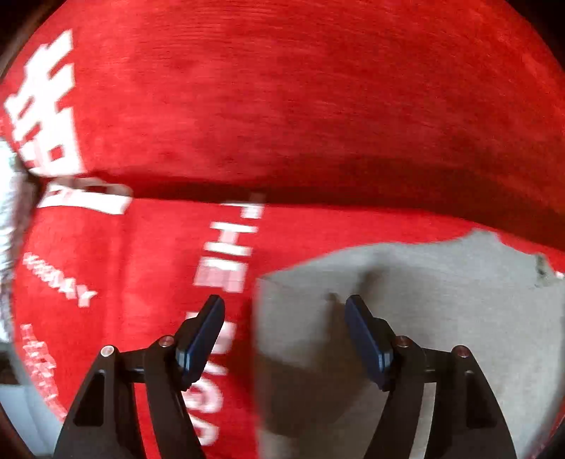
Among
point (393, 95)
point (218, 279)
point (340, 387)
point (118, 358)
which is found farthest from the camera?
point (218, 279)

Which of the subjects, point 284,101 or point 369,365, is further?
point 284,101

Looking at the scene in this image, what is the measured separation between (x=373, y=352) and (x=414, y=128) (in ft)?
0.390

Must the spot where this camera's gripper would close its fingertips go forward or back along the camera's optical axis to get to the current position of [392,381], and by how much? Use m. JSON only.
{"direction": "back", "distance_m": 0.072}

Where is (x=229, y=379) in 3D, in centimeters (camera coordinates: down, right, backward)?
(9.7, -3.8, -12.7)

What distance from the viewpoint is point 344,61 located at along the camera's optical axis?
0.251 ft

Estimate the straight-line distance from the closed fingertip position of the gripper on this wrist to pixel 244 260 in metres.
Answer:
0.049

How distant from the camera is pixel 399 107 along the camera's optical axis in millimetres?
89

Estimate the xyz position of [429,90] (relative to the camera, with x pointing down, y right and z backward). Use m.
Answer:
(-0.077, 0.075, -0.074)

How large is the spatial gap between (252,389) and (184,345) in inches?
3.24

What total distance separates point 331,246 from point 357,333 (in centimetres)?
7.7

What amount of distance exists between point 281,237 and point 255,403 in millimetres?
124

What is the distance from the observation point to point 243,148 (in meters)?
0.141

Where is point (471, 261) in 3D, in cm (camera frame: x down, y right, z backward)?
(1.6, 14.9, -12.6)

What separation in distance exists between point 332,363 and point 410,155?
143mm

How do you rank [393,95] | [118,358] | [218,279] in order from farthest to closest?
1. [218,279]
2. [393,95]
3. [118,358]

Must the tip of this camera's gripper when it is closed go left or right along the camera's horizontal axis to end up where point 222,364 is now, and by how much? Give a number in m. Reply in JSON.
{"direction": "left", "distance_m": 0.043}

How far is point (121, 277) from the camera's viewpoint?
6.89 inches

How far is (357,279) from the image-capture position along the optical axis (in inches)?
5.32

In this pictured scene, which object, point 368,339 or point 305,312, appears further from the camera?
point 305,312

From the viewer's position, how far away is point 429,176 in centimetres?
13.0

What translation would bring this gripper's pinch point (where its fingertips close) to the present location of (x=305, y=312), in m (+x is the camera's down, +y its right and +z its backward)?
(0.011, 0.014, -0.004)

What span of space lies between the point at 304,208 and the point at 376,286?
0.084 metres

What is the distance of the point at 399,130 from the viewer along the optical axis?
0.103m

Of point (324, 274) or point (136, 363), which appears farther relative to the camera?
point (324, 274)

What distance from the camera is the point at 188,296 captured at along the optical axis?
158 millimetres

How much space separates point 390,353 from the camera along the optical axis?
66 millimetres
